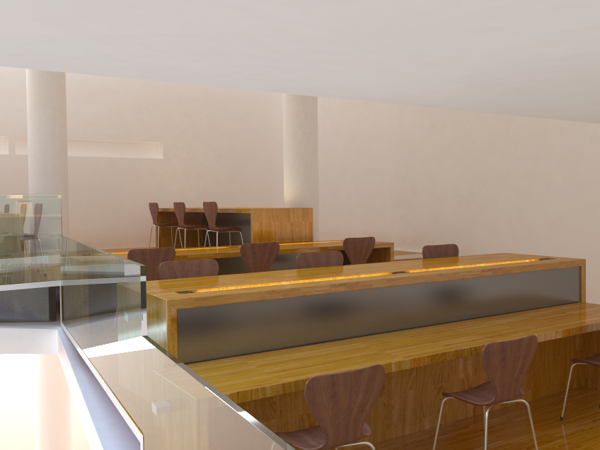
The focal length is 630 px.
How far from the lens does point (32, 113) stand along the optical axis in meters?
7.25

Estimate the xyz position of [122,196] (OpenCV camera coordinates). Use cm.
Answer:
(-270, -44, 961)

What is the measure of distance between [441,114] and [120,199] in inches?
194

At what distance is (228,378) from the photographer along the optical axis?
2.72 m

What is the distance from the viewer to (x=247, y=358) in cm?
307

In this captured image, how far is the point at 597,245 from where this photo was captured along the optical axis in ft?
19.7

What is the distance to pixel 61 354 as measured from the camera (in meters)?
5.35

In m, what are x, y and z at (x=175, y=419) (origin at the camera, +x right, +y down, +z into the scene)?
(-0.47, 0.73, 2.38)

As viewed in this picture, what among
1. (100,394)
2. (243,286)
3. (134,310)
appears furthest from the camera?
(100,394)

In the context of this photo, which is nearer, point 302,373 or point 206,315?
point 302,373

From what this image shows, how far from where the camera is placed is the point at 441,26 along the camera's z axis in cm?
67

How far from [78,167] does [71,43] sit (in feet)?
29.7

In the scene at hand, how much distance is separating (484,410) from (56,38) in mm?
3188

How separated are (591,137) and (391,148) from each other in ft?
9.93

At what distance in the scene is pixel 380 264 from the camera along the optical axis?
4.41 metres

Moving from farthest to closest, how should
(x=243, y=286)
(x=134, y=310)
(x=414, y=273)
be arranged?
(x=414, y=273)
(x=243, y=286)
(x=134, y=310)

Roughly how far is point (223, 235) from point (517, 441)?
6.12m

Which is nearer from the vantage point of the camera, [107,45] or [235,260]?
[107,45]

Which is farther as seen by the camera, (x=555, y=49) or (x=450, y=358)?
(x=450, y=358)

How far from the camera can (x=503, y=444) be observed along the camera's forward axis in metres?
3.47

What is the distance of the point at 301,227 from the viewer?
23.0 ft

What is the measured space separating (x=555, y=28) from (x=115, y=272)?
3.01 meters

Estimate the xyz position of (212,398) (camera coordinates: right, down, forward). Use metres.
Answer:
(-0.27, 0.55, 1.99)
